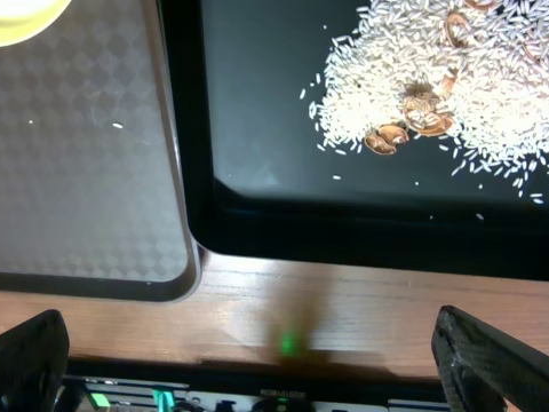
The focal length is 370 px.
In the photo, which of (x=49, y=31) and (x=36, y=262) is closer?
(x=49, y=31)

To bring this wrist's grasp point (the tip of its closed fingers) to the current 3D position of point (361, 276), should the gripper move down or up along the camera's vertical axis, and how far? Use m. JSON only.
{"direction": "down", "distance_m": 0.023}

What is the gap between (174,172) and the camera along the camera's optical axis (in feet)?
0.87

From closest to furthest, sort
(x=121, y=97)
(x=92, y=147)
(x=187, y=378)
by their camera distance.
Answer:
(x=121, y=97), (x=92, y=147), (x=187, y=378)

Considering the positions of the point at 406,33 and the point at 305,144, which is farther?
the point at 305,144

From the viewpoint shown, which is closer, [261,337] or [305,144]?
[305,144]

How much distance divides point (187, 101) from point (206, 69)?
0.02 m

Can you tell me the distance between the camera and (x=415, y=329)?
0.34 m

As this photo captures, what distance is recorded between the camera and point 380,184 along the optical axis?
0.26 m

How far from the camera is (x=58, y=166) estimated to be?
0.27 meters

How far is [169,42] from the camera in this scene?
0.681 ft

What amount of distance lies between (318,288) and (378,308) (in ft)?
0.18

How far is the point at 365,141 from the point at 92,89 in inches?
7.20

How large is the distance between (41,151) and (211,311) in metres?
0.20

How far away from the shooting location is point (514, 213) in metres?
0.26

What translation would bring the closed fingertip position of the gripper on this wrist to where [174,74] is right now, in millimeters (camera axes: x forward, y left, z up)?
(120, 51, 112)

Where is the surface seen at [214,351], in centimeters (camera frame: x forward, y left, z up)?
(38.2, 6.3, -15.2)

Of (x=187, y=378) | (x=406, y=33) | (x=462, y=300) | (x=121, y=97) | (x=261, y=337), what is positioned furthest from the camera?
(x=187, y=378)

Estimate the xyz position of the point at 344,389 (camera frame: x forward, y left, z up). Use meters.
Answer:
(0.375, -0.069, -0.182)

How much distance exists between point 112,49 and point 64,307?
27.6 centimetres

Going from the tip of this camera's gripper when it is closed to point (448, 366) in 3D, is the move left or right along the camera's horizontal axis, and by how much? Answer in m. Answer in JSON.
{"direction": "right", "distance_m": 0.048}

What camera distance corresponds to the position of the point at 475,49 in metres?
0.21

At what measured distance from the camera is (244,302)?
338 mm

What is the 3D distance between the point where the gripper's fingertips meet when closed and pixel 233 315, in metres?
0.27

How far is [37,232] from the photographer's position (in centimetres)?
31.1

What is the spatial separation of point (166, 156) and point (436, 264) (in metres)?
0.20

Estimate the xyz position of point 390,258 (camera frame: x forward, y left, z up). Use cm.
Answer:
(25.5, -7.7, -3.5)
